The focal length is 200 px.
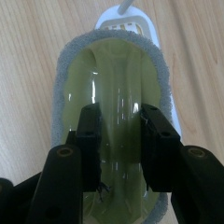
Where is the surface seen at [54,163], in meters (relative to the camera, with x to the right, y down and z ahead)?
(-0.019, 0.017, 0.064)

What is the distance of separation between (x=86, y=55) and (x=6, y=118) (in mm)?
125

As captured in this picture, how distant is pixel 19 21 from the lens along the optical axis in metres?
0.194

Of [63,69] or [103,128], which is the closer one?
[103,128]

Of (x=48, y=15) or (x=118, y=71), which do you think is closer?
(x=118, y=71)

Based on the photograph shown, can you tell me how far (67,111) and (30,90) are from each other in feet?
0.328

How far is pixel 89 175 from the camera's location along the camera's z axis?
7.9 centimetres

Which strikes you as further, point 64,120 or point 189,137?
point 189,137

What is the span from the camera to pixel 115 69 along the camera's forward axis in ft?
0.328

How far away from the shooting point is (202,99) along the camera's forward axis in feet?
0.845

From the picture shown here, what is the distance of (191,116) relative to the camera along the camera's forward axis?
252mm

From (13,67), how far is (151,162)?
168 millimetres

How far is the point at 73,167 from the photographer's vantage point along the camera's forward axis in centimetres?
6.3

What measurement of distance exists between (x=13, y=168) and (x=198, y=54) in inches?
9.71

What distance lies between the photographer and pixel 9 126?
0.188 metres

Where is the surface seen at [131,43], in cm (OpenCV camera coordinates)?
(1.1, -3.7, 10.9)

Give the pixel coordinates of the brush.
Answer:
[111, 140]

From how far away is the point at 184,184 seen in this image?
68 mm
